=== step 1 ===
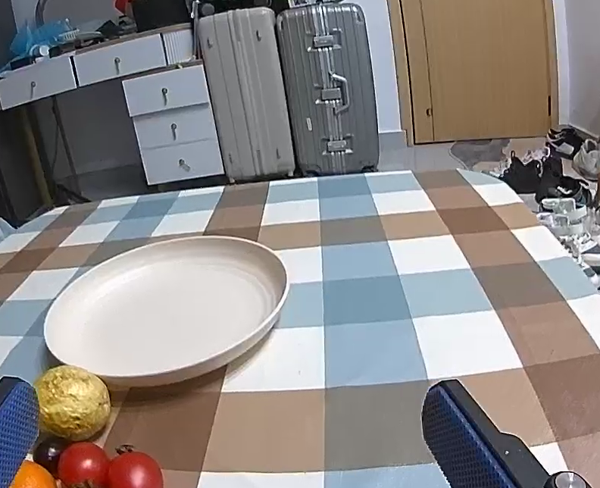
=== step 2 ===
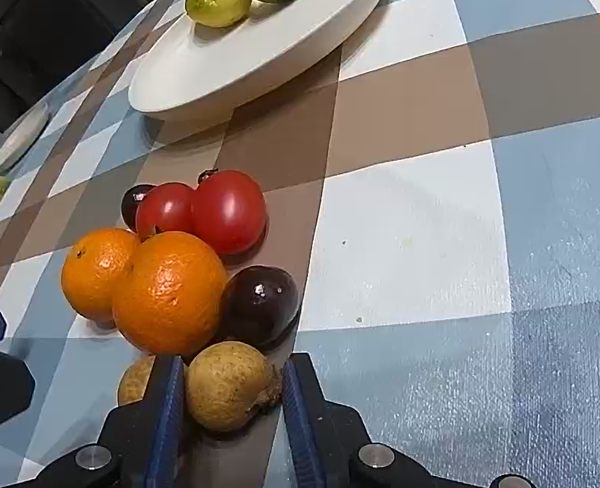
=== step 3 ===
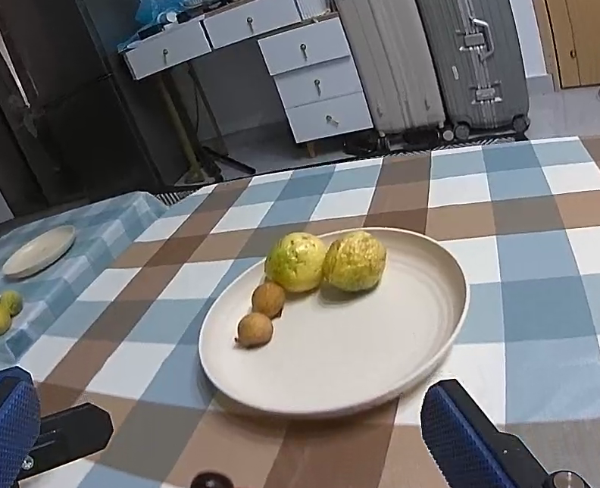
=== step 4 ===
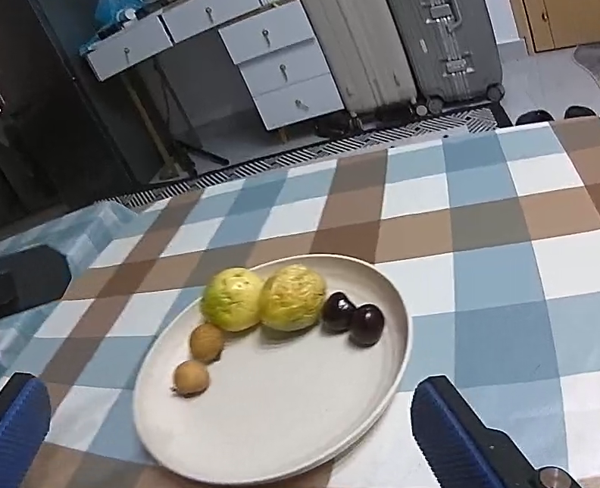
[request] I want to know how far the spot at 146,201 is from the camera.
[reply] 7.7 ft
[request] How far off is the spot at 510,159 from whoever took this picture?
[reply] 1.5 ft
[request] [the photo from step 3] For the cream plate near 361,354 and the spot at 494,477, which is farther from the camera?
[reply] the cream plate near 361,354
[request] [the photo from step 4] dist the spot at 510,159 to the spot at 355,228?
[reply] 0.6 ft
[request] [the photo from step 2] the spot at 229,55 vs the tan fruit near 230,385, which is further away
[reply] the spot at 229,55
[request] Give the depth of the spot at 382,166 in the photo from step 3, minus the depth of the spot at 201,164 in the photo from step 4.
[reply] -6.5 ft
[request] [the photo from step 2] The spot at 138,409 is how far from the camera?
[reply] 0.3 ft
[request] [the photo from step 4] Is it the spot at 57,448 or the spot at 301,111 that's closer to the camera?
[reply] the spot at 57,448
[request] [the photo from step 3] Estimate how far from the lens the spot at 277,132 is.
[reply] 9.5 ft
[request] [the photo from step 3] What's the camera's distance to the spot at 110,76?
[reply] 7.5 ft
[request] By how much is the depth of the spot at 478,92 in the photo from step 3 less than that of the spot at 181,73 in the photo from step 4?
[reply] 2.6 ft
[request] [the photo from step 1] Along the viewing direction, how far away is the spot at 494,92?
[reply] 9.7 ft
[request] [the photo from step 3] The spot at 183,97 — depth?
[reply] 9.1 ft
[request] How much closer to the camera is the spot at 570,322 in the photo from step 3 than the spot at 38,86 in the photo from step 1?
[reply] 5.6 ft
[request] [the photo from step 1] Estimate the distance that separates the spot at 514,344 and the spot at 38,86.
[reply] 7.8 ft
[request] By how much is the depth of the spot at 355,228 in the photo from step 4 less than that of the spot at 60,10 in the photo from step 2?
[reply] 5.4 ft
